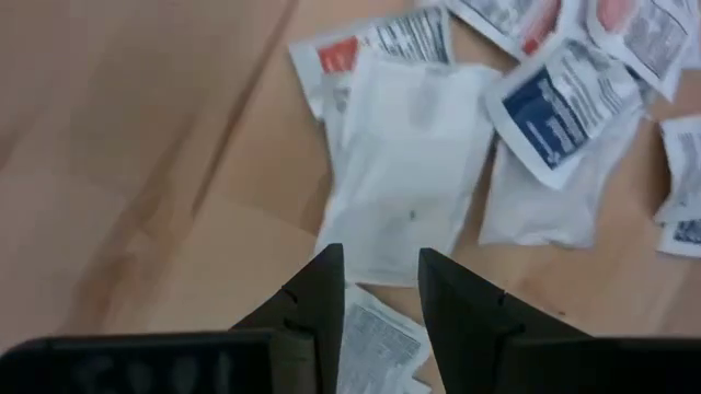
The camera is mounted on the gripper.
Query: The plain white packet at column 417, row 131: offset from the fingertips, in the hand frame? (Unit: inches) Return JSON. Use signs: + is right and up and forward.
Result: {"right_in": 0.5, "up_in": 1.4, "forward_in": 1.2}
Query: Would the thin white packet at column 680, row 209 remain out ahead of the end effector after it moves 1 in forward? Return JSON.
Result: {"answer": true}
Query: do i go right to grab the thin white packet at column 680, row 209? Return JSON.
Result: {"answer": true}
